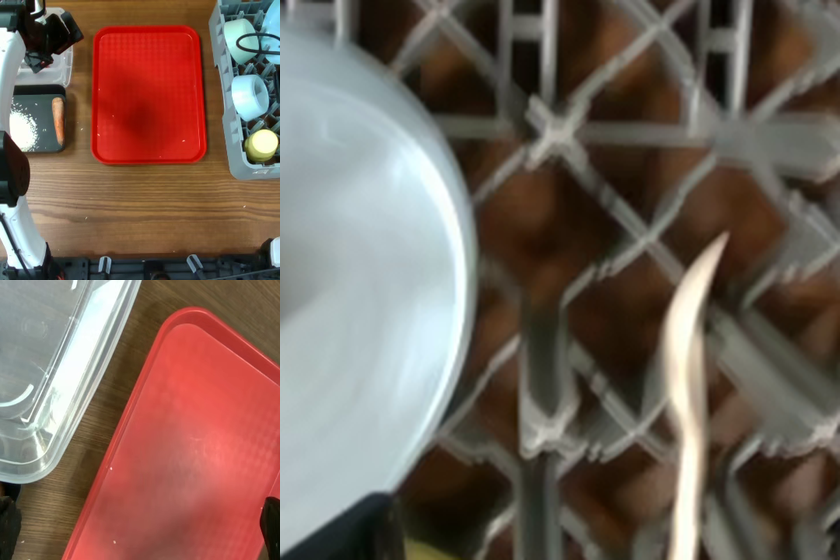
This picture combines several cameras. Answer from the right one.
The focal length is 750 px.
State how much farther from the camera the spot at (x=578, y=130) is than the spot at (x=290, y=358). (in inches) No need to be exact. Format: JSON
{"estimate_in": 3}

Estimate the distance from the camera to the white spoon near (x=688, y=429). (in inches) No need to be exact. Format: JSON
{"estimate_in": 9}

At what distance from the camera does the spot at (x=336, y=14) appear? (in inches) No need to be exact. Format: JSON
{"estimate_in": 7}

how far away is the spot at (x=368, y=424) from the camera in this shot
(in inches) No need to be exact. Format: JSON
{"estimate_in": 5}

